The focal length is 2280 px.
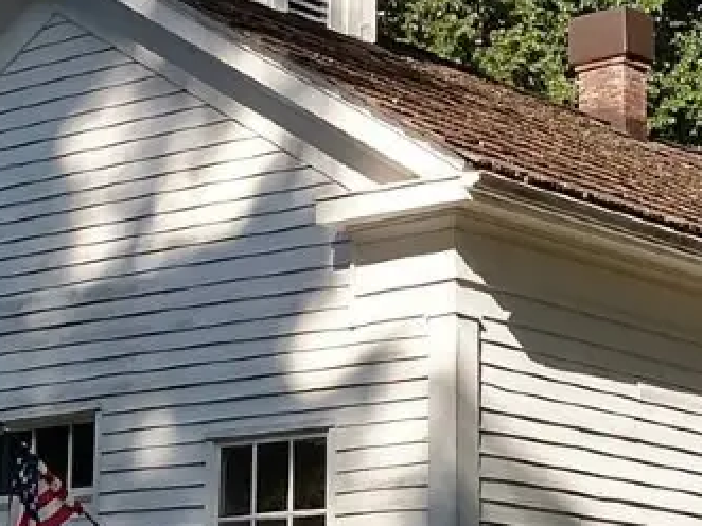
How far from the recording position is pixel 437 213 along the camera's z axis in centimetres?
1310

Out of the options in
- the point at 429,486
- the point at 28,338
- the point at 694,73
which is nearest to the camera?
the point at 429,486

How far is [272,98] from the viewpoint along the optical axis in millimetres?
14055

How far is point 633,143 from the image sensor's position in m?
19.2

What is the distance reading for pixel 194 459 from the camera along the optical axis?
46.2ft

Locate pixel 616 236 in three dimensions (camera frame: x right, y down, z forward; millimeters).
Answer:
(1570, -159, 13621)

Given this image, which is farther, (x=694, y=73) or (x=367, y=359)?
(x=694, y=73)

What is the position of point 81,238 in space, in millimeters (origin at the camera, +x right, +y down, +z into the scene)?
(-1788, -161, 15110)

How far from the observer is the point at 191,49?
14581 mm

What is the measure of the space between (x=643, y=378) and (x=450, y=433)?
198 centimetres

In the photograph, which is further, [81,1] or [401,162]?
[81,1]

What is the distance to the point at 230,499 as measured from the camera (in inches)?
550

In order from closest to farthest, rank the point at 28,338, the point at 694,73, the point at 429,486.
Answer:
the point at 429,486 < the point at 28,338 < the point at 694,73

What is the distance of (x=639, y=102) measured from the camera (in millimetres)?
20535

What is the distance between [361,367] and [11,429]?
3060mm

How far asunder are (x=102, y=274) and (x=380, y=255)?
7.64ft

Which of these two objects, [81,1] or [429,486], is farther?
[81,1]

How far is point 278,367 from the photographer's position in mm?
13776

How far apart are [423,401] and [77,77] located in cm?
390

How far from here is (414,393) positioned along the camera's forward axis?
42.9 ft

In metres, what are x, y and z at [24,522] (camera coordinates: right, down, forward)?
(-1.99, 1.58, 13.90)

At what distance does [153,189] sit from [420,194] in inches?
98.7

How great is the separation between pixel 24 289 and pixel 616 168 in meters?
4.16
